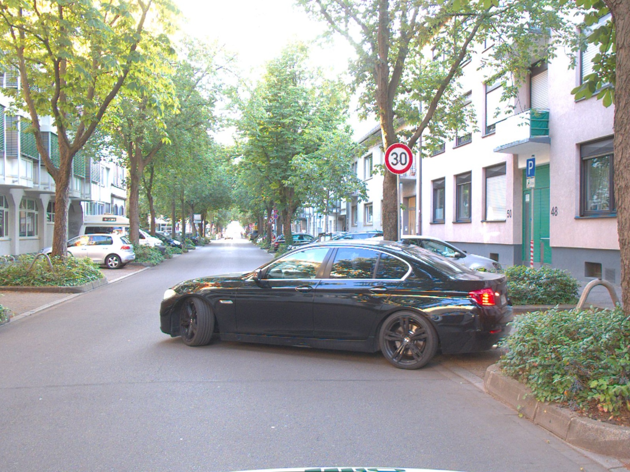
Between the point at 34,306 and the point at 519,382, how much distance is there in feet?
37.2

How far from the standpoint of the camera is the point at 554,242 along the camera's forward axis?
1833 centimetres

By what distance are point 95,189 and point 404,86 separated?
108 feet

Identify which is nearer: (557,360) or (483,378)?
(557,360)

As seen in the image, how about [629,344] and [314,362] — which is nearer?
[629,344]

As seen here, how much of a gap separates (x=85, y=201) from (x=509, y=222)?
3115 centimetres

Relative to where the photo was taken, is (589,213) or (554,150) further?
(554,150)

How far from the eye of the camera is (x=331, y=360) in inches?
304

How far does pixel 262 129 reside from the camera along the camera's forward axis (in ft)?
125

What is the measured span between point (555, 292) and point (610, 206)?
4855 mm

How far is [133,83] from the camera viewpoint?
17005 millimetres

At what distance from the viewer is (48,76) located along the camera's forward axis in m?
16.3

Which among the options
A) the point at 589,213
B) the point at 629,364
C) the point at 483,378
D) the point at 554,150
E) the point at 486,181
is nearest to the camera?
the point at 629,364

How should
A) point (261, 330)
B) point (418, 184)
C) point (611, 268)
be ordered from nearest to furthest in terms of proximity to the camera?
1. point (261, 330)
2. point (611, 268)
3. point (418, 184)

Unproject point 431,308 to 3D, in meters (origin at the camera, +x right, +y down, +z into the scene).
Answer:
(1.35, 0.80, 7.35)

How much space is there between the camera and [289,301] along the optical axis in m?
7.99

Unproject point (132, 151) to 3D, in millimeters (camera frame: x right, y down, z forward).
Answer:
(-9386, -4156, 32784)

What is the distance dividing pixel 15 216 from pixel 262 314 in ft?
89.1

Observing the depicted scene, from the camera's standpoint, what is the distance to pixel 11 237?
1231 inches

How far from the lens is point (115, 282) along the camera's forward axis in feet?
70.6

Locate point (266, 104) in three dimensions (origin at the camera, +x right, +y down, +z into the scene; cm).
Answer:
(-279, -718, 3642)

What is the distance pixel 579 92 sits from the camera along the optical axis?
7.33 m

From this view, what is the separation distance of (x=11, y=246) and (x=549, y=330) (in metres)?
30.7
